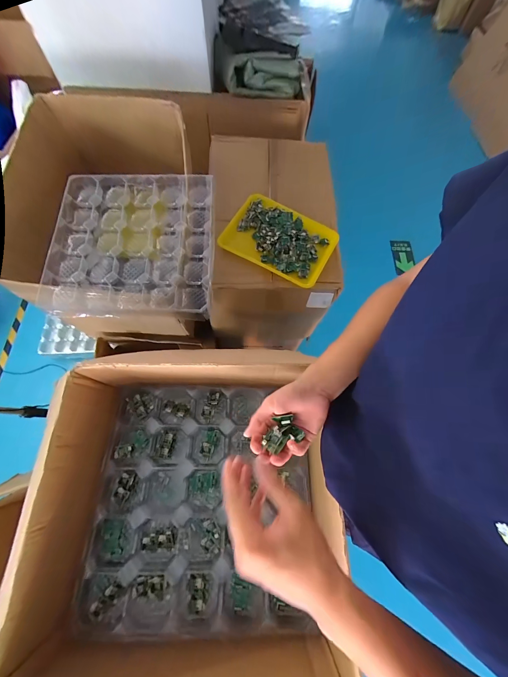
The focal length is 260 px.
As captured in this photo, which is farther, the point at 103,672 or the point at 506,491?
the point at 103,672

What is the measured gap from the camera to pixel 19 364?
137.0 cm

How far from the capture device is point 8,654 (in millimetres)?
321

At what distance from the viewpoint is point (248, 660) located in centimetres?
37.6

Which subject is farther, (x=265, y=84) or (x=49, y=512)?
(x=265, y=84)

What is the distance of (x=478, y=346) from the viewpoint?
201mm

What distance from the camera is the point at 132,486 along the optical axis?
20.02 inches

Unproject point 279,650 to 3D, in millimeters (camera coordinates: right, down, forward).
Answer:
(38, 475, 389)

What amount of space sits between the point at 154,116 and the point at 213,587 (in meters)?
1.149

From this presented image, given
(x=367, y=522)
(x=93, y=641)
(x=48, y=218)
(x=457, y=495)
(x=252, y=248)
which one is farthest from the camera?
(x=48, y=218)

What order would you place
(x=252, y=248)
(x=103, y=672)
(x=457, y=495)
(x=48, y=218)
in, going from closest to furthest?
(x=457, y=495) → (x=103, y=672) → (x=252, y=248) → (x=48, y=218)

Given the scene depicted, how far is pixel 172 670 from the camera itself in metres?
0.366

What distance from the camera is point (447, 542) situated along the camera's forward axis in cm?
21.8

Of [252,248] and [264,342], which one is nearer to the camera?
[252,248]

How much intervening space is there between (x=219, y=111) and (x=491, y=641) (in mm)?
1408

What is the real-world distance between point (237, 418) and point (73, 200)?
69.9 cm

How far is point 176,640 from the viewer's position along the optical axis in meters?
0.404

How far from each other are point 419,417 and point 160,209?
712 mm

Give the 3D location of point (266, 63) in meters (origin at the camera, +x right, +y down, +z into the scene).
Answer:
(0.045, -0.986, 0.916)

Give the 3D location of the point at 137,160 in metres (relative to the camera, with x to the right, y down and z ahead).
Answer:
(-0.402, -0.617, 0.884)

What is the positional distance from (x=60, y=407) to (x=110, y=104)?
2.800 ft

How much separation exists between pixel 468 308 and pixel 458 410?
0.087m

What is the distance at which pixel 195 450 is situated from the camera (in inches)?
21.43
